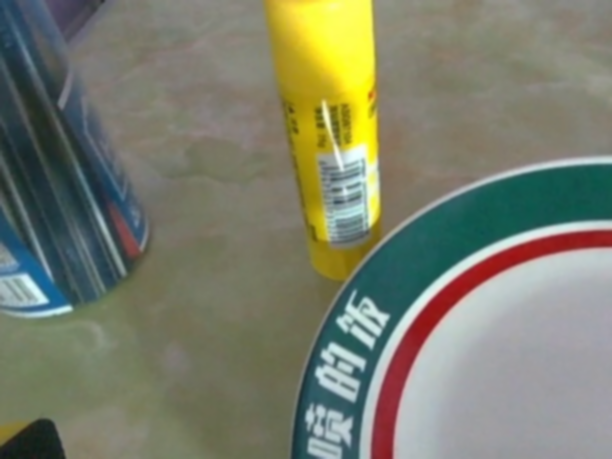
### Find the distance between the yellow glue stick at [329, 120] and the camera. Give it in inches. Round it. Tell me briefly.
Maybe 6 inches.

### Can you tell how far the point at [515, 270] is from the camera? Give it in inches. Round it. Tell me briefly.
Close to 7 inches.

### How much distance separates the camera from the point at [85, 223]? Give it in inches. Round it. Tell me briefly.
Around 8 inches.

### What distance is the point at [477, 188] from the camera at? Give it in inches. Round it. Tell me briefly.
8 inches or so.

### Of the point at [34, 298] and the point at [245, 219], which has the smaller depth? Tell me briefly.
The point at [34, 298], I think.

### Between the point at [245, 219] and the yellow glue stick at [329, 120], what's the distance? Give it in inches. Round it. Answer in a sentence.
That's roughly 3 inches.

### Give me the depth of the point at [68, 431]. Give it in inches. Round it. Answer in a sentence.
That's 7 inches.

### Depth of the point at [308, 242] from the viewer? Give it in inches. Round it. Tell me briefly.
Looks like 8 inches.

